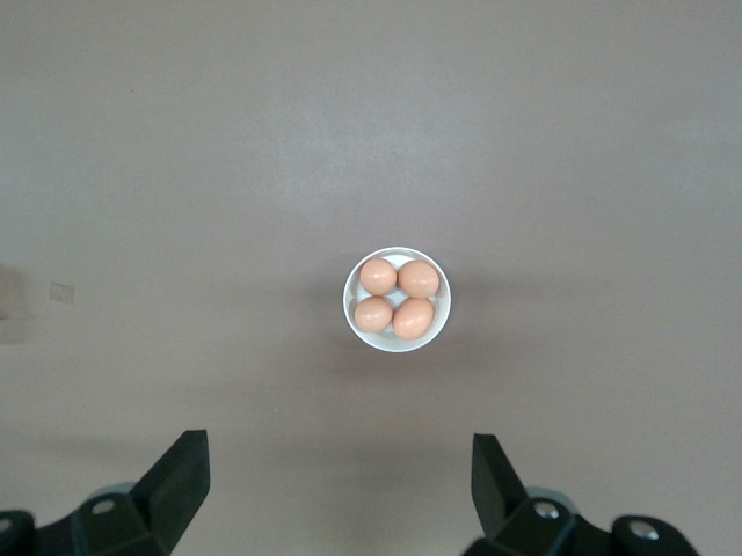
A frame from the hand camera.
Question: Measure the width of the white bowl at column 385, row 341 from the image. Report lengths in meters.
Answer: 0.120 m

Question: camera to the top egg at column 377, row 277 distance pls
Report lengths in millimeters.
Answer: 490 mm

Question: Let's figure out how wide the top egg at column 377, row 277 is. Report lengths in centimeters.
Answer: 4.1 cm

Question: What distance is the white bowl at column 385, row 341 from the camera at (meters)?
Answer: 0.514 m

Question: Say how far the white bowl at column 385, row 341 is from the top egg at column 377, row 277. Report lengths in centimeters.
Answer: 7.7 cm

